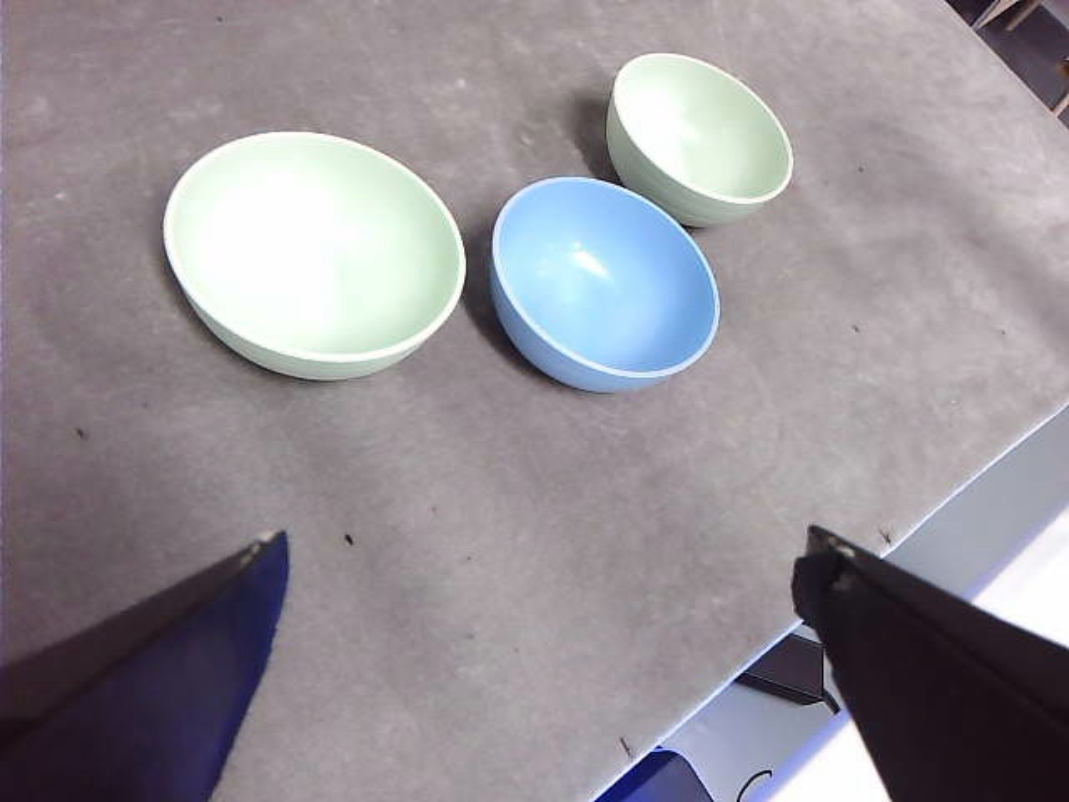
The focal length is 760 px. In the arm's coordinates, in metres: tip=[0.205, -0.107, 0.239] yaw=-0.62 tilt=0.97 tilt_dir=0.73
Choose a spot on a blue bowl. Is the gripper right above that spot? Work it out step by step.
Blue bowl: at (607, 279)
Going straight down, the gripper lands at: (376, 775)
Gap right in the picture ~ 0.107 m
Gap up in the picture ~ 0.279 m
Picture right, in the arm's axes = (cos(yaw), sin(yaw)) = (cos(-0.62), sin(-0.62)) = (0.814, -0.581)
Picture up, in the arm's axes = (-sin(yaw), cos(yaw)) = (0.581, 0.814)
Move = gap right * picture right + gap up * picture up = 0.107 * (0.814, -0.581) + 0.279 * (0.581, 0.814) = (0.249, 0.165) m
Target = tip + move = (0.205, -0.107) + (0.249, 0.165) = (0.454, 0.058) m
Distance to move = sqrt(0.249**2 + 0.165**2) = 0.299 m
Lined up (within 0.02 m)? 0.299 >= 0.02, so no
